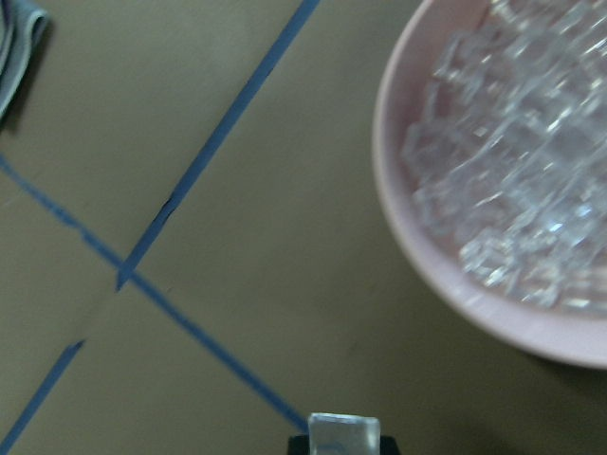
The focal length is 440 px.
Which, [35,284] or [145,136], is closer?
[145,136]

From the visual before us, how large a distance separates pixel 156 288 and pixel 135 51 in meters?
0.18

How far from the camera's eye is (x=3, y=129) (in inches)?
14.19

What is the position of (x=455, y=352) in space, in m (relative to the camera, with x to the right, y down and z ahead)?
(0.102, 0.086, 0.297)

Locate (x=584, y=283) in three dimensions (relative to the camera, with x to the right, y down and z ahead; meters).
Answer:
(0.150, 0.031, 0.234)

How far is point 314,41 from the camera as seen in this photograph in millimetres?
303

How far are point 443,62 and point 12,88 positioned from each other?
32.5cm

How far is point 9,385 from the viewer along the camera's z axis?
37.7 centimetres

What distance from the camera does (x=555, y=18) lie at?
220 millimetres

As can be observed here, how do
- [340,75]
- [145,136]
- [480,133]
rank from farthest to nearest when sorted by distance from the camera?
[145,136]
[340,75]
[480,133]

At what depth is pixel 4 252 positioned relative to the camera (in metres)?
0.37

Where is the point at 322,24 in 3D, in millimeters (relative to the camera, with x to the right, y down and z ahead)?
(13, -139, 301)

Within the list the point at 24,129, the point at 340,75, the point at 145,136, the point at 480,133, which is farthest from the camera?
the point at 24,129

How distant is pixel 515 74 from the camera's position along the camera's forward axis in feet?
0.74

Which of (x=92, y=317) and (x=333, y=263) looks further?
(x=92, y=317)

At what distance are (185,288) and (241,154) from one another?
11.1 centimetres

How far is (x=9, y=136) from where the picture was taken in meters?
0.36

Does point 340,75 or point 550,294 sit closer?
point 550,294

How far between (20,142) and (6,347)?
175 mm

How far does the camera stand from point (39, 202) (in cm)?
35.8

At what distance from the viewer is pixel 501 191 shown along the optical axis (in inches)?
9.15

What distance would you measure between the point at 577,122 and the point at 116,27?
0.32m

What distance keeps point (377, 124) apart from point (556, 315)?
14.2cm
